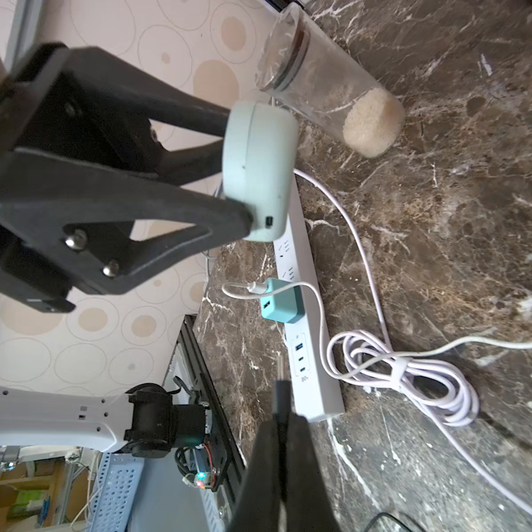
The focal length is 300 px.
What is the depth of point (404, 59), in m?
0.346
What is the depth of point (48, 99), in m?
0.113
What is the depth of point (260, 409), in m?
0.429
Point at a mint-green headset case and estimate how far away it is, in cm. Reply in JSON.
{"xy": [264, 147], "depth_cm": 10.4}
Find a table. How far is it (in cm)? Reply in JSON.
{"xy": [504, 206], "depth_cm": 22.7}
